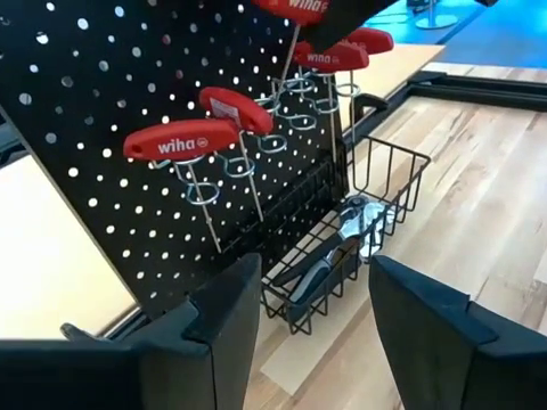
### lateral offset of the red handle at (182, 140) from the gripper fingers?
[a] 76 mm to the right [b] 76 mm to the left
[b] 76 mm to the left

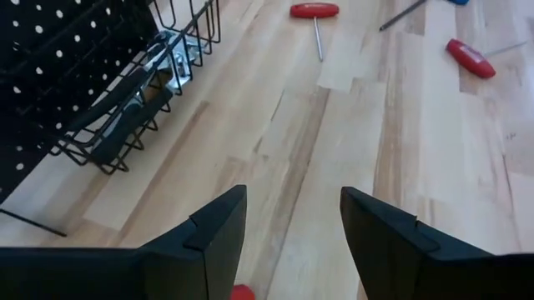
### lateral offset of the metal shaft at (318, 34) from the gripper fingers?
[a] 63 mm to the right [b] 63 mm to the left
[a] 63 mm to the right

